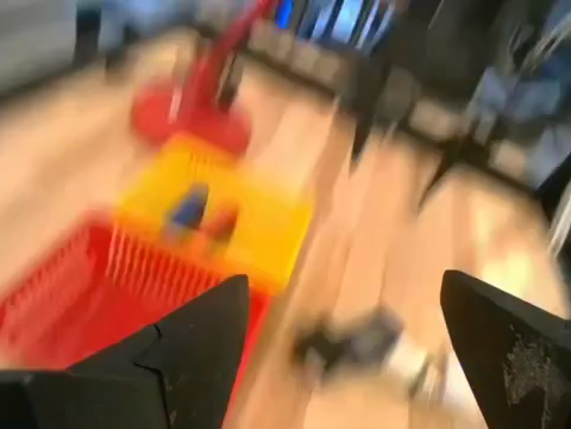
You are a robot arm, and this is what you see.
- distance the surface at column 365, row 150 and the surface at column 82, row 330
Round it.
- 48 centimeters
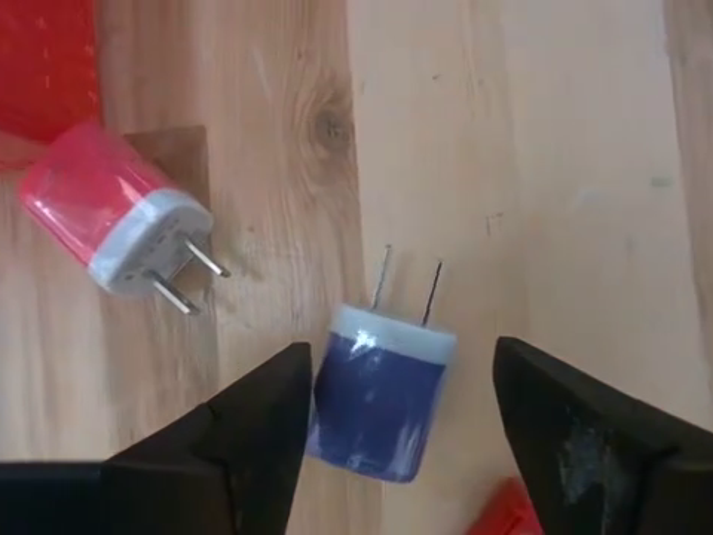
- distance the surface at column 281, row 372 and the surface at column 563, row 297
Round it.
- 9 centimeters
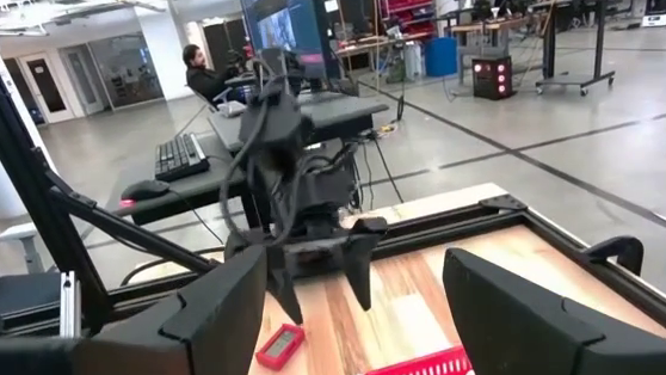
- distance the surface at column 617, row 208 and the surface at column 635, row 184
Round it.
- 36 centimeters
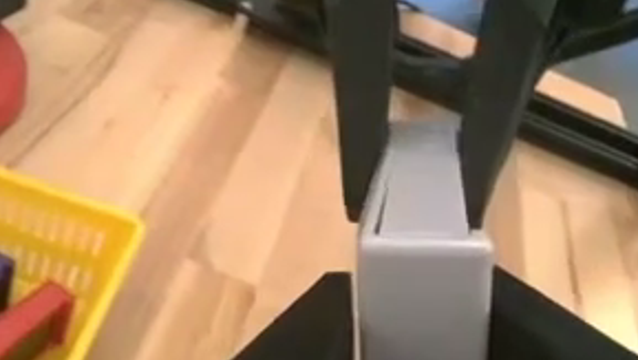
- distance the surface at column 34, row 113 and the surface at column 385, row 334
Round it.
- 42 centimeters
